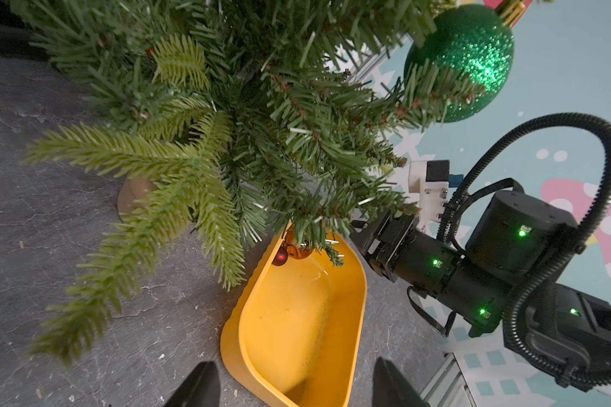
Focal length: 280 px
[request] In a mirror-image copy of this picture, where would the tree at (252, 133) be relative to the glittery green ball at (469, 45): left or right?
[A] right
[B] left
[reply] A
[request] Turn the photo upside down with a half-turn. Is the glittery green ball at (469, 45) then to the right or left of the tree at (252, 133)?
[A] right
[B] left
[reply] B
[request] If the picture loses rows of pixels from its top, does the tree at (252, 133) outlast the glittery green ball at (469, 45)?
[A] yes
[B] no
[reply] A
